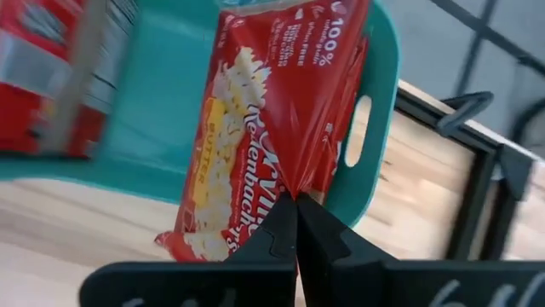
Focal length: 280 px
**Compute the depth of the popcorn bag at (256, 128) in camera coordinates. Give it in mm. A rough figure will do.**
116 millimetres

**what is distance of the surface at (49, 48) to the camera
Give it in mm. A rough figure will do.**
182 millimetres

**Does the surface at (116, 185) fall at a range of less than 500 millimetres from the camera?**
yes

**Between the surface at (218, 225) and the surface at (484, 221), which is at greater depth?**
the surface at (484, 221)

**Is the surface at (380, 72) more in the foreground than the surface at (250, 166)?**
no

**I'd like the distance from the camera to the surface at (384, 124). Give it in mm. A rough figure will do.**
207 millimetres

